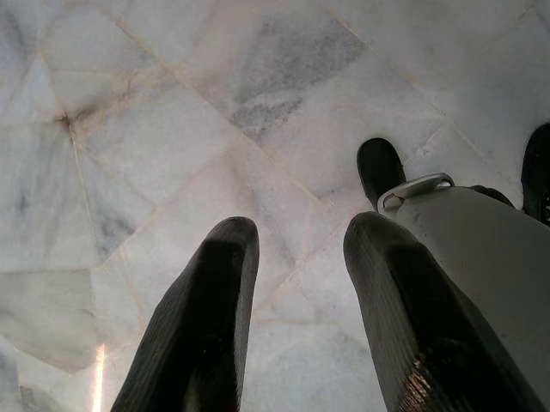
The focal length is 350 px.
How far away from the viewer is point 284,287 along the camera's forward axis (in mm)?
696

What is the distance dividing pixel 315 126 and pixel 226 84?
0.184m

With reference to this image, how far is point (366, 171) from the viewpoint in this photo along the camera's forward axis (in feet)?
2.020

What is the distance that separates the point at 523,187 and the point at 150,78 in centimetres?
70.5

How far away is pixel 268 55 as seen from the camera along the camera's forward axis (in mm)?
626

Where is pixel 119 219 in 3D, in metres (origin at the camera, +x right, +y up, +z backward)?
(-0.333, -0.027, -0.737)

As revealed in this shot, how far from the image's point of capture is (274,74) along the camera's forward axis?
2.067 ft

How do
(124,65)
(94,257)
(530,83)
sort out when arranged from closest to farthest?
(530,83) < (124,65) < (94,257)

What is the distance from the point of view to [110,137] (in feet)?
2.322

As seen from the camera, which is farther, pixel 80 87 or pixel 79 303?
pixel 79 303

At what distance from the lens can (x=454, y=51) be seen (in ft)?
1.894

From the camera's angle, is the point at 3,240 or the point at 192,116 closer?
the point at 192,116

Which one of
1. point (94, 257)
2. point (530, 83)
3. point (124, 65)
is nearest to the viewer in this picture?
point (530, 83)

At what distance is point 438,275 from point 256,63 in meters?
0.632

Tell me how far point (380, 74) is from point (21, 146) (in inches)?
29.62

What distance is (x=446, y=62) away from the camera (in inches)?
22.91

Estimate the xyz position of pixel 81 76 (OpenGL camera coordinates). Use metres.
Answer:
(-0.394, 0.261, -0.697)

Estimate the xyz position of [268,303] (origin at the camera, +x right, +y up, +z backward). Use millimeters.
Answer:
(-18, -197, -708)

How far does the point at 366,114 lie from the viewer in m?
0.617

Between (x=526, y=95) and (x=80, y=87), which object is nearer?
(x=526, y=95)

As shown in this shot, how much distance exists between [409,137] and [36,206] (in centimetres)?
79.4

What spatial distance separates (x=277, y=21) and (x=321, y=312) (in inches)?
21.63

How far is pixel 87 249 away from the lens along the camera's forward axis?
76.7 centimetres
